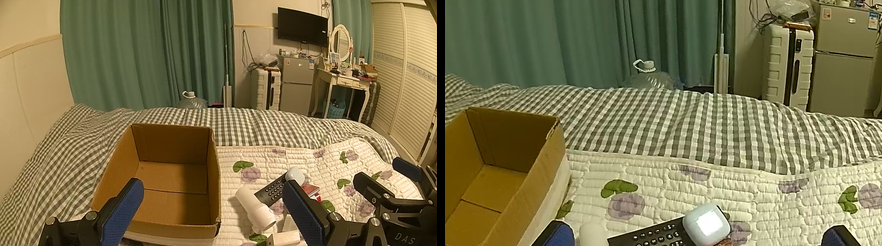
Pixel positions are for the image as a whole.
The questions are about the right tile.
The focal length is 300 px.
- How far off is the small fridge at (844, 56) from whoever took this picture?
- approx. 163.0 cm
- I'd like to know the width of the pale blue case at (706, 225).
- approx. 4.8 cm
- How far does the camera sit from the suitcase at (788, 70)?
- approx. 172.4 cm
- Estimate the camera's range to the empty open cardboard box at (482, 185).
- approx. 37.6 cm
- Between the pale blue case at (706, 225) and the grey checked blanket at (747, 127), which is further from where the shot was taken?
- the grey checked blanket
